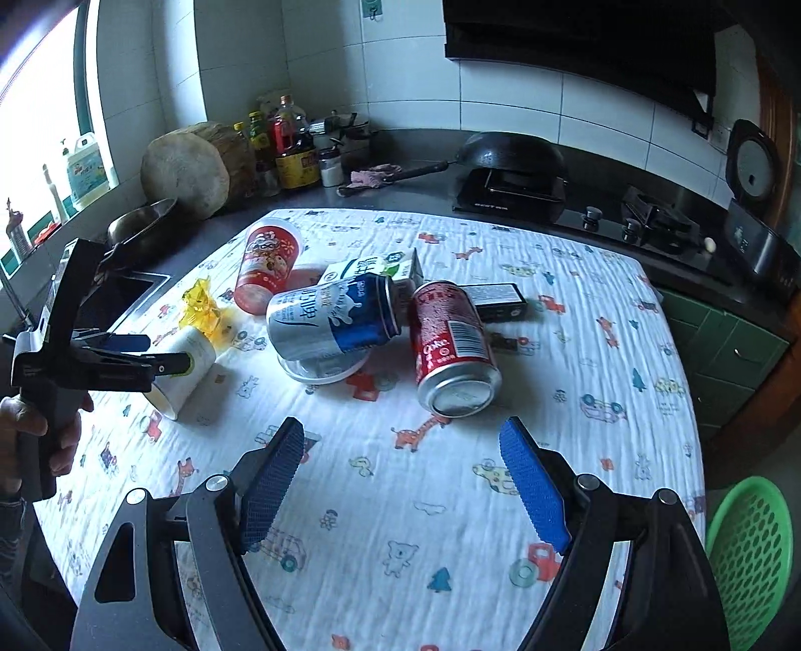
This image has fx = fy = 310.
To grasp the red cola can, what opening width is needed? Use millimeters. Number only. 56
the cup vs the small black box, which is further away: small black box
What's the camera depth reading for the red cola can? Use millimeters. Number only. 215
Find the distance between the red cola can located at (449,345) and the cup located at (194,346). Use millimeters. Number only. 247
